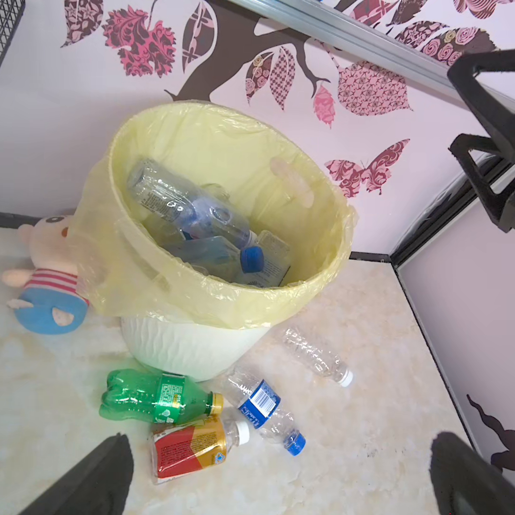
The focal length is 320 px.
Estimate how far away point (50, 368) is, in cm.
44.2
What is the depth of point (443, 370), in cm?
80.7
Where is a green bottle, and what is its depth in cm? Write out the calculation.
Location: (151, 397)
Opposite edges: (104, 393), (222, 401)
Span in pixels = sqrt((222 - 104)^2 + (401 - 393)^2) = 118 px
True span: about 15.7 cm
Depth = focal length * true span / span in pixels = 320 * 15.7 / 118 = 42.6 cm
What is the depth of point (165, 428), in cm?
45.1
